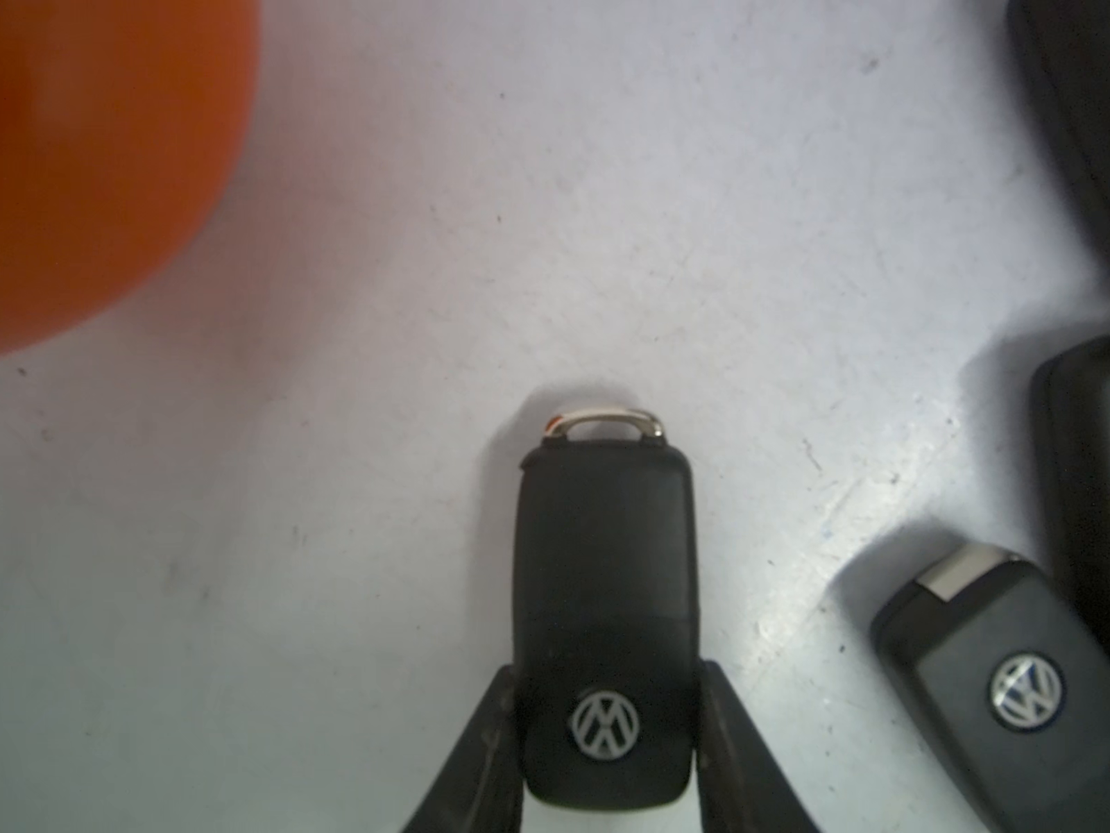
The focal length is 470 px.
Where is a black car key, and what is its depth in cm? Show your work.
Position in the image: (1008, 686)
Opposite edges: (945, 765), (1108, 663)
Size in the image = √((1108 − 945)² + (765 − 663)²) = 192 px
Real size ≈ 3.3 cm
Depth = focal length × real size ÷ size in the image = 470 × 3.3 ÷ 192 = 8.1 cm
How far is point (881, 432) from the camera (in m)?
0.09
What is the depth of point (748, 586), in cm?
9.7
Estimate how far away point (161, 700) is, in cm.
9.8
